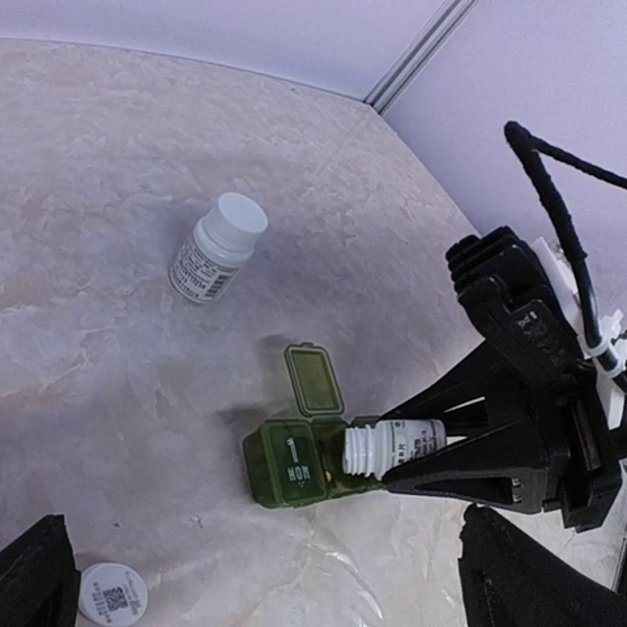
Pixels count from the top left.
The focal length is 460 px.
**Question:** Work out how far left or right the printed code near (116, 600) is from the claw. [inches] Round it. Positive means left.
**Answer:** 2

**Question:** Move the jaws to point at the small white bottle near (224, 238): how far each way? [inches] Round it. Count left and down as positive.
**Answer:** [1, -1]

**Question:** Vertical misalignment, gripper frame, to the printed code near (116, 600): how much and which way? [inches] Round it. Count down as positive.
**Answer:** 3

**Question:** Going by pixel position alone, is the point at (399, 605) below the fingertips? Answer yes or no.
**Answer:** yes

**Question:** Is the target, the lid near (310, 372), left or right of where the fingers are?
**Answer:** right

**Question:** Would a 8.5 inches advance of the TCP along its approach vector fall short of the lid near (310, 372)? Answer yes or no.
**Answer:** no

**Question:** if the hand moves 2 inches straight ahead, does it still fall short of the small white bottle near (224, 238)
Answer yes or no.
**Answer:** yes

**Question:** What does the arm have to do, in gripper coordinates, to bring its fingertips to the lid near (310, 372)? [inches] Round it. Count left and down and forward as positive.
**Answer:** [-1, 2, 6]

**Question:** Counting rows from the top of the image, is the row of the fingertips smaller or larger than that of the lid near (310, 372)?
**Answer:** larger

